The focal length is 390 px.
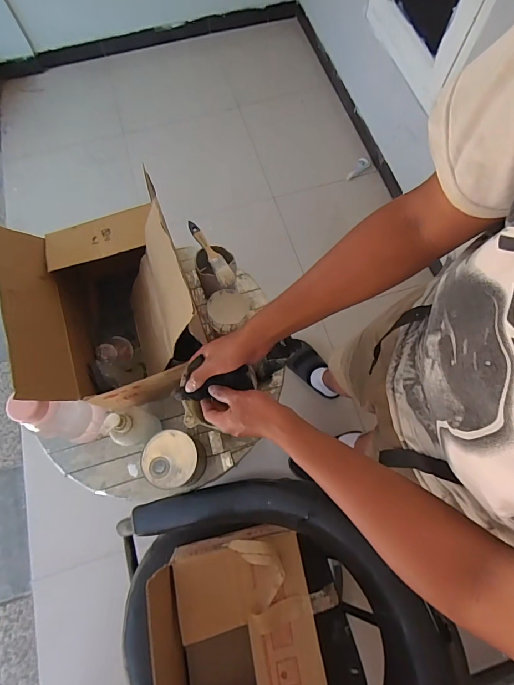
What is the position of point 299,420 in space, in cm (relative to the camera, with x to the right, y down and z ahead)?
(5.6, 10.0, 53.3)

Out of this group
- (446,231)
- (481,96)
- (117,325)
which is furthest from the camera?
(117,325)

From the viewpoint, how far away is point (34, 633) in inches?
52.48

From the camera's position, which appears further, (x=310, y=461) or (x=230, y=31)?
(x=230, y=31)

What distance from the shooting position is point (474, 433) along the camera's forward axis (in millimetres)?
324

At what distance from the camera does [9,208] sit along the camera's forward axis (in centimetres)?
187.4

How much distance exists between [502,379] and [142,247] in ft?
2.154

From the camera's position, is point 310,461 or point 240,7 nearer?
point 310,461

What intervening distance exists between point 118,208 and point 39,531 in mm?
1588

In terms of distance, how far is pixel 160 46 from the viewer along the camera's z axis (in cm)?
215.1

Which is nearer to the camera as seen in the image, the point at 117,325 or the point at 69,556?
the point at 117,325

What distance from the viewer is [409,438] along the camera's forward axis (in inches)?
20.48

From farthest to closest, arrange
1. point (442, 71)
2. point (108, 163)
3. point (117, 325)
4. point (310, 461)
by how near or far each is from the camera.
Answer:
point (108, 163) → point (442, 71) → point (117, 325) → point (310, 461)

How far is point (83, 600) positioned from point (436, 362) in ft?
4.850

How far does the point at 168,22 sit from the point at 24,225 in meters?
1.374

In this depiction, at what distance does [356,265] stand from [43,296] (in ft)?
1.866

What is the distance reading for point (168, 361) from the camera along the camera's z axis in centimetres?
72.6

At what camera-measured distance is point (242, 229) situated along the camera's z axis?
190.1 cm

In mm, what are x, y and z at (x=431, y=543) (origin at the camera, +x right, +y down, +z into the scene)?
(163, 185, 387)

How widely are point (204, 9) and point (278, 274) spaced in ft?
5.032

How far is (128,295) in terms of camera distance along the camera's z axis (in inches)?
37.00

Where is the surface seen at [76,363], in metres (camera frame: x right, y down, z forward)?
(-0.357, 0.036, 0.778)

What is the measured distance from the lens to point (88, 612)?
4.426 ft
